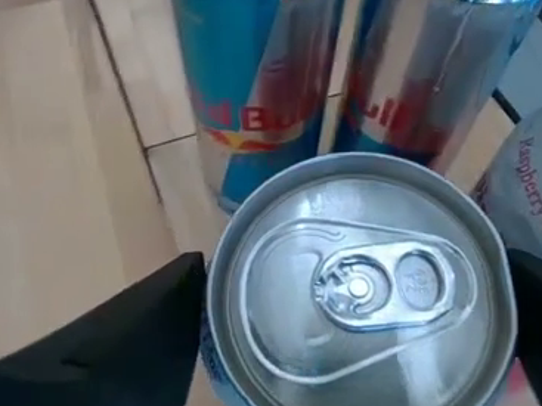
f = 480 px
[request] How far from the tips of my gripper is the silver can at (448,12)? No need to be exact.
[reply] About 3in
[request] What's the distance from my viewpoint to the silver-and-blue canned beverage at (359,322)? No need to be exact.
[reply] About 3in
